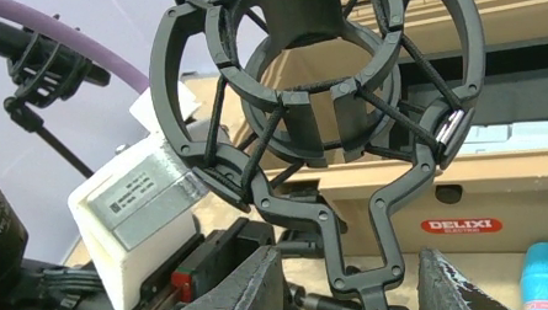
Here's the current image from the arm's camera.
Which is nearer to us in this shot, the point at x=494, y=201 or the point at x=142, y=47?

point at x=494, y=201

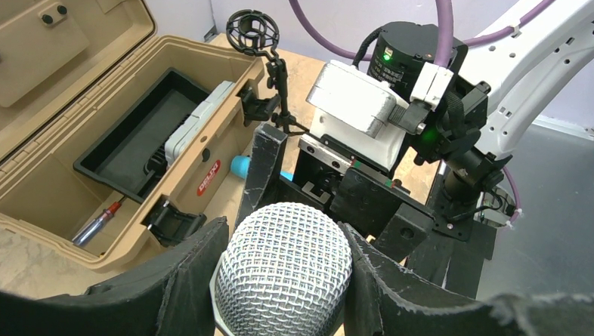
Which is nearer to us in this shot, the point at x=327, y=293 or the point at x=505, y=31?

point at x=327, y=293

